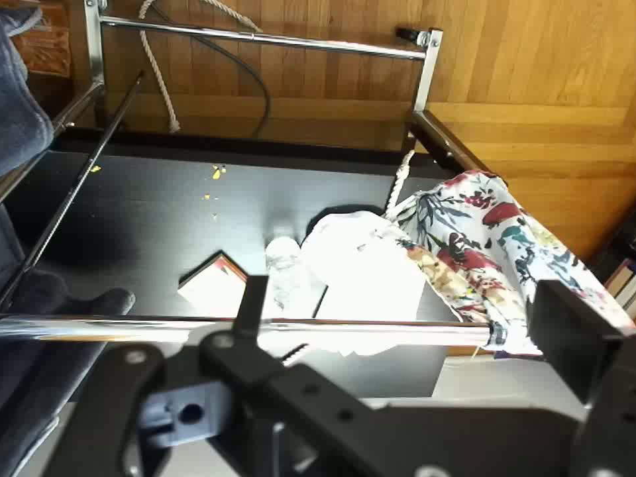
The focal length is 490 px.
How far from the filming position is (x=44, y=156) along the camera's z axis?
2.390 ft

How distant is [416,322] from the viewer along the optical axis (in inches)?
18.44

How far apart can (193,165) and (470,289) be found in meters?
0.470

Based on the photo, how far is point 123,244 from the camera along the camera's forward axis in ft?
2.709

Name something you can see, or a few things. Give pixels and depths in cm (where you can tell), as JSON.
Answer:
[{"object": "water bottle", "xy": [287, 271]}, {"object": "small box", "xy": [216, 289], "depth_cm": 88.4}, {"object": "chrome rack bar", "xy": [146, 325], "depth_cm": 41.1}]

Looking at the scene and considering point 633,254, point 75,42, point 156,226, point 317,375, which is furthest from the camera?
point 633,254

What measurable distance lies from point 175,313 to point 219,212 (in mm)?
234

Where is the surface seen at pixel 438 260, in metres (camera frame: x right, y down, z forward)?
(0.143, 0.026, 0.580)

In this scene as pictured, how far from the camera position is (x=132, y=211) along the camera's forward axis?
31.39 inches

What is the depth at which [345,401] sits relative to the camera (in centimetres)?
8.7

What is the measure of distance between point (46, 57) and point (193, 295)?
62.3 centimetres

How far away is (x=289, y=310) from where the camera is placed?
37.42 inches

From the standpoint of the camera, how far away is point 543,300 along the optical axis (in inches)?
6.00

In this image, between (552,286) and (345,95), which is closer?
(552,286)

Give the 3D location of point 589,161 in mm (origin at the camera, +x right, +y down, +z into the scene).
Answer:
(794, -226, 1439)

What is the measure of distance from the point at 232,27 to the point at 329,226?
21.53 inches

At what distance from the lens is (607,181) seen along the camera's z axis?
1.487 metres

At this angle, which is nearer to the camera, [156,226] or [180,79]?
[156,226]
